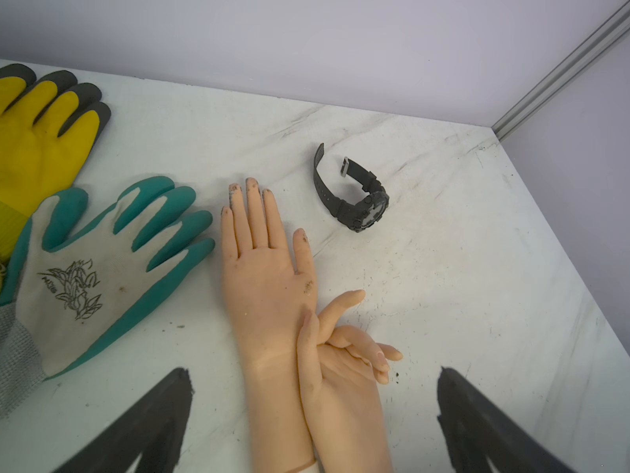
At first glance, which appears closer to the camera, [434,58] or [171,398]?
[171,398]

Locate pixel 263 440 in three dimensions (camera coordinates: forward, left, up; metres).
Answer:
(0.188, 0.036, -0.133)

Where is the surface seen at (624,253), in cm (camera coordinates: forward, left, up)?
(46.3, -54.8, -2.7)

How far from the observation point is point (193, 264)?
0.791 feet

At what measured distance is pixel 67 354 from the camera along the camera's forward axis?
0.620 feet

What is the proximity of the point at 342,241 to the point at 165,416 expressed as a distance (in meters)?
0.262

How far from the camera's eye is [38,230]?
0.667 feet

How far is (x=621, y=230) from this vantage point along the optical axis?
1.520ft

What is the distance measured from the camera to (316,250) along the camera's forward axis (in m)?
0.308

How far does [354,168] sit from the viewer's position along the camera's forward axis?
1.170 feet

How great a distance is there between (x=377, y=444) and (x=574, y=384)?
337 millimetres

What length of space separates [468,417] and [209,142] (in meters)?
0.335

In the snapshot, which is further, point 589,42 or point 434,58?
point 589,42

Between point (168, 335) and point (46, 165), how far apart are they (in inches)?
6.90

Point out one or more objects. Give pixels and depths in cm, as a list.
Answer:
- marble table (477, 285): 37.0 cm
- yellow glove (6, 134): 22.6 cm
- teal glove (109, 262): 21.5 cm
- black watch (370, 206): 29.8 cm

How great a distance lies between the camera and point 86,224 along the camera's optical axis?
238mm

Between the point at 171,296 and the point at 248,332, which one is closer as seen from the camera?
the point at 248,332

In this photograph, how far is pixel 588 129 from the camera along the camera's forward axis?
1.620 feet
